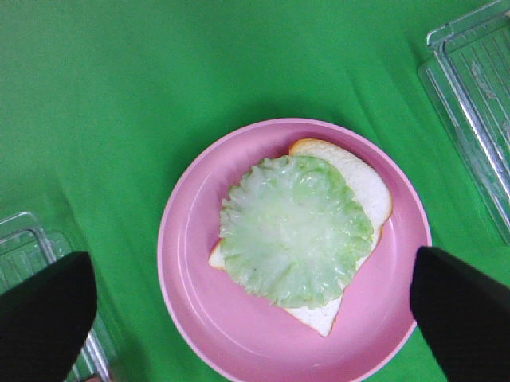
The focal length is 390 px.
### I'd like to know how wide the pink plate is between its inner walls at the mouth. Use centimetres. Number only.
20.0

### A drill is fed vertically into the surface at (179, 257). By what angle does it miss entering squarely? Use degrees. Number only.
46

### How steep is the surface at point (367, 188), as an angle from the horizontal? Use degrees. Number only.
2

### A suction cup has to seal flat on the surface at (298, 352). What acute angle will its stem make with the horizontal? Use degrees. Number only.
68

